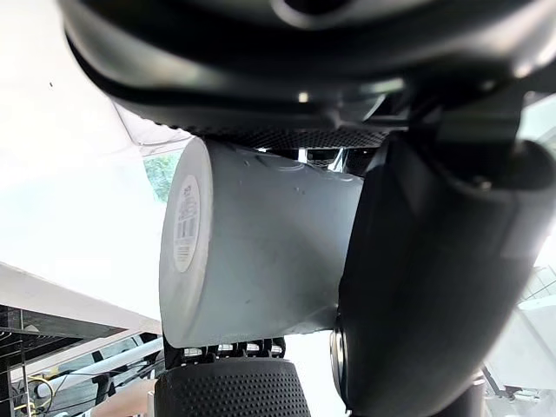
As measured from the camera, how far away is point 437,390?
58 mm

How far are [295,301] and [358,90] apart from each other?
5.7cm

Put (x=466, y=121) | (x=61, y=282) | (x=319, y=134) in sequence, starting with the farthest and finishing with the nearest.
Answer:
(x=61, y=282)
(x=319, y=134)
(x=466, y=121)

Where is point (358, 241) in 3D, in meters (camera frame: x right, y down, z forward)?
(0.017, 0.005, 0.062)

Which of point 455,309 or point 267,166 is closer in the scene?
point 455,309

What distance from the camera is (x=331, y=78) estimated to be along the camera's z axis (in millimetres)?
46

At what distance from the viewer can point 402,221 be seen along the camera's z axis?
0.049 meters

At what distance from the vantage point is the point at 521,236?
0.041 m

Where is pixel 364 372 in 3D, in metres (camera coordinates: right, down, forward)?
(0.018, 0.037, 0.063)

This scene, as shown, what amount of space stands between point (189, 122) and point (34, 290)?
0.812ft

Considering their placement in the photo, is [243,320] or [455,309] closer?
[455,309]

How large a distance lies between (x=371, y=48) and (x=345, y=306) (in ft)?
0.184

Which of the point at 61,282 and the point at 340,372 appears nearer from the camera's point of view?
the point at 340,372

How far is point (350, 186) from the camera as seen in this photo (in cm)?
8.6

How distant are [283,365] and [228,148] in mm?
139

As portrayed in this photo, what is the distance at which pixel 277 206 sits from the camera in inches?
2.85

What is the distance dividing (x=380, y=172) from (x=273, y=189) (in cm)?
3.1

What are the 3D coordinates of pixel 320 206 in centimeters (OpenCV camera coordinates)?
(0.9, -0.5, 7.8)

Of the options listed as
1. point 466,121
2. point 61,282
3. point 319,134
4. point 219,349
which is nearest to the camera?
point 466,121

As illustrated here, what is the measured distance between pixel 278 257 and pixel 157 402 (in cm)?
12.6

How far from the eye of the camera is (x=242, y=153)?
0.239 feet

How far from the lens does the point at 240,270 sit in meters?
0.068

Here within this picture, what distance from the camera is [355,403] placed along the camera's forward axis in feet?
0.227
